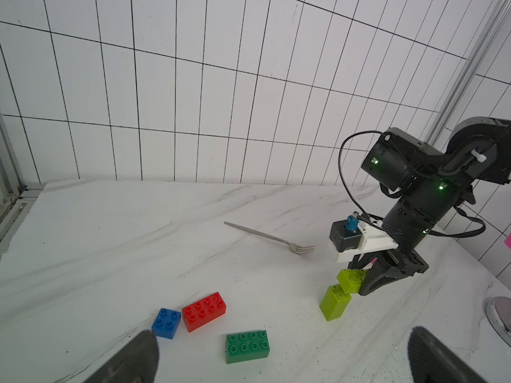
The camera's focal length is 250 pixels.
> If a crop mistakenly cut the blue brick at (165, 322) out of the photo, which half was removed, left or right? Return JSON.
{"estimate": "left"}
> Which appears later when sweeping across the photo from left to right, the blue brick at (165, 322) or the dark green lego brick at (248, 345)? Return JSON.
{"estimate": "the dark green lego brick"}
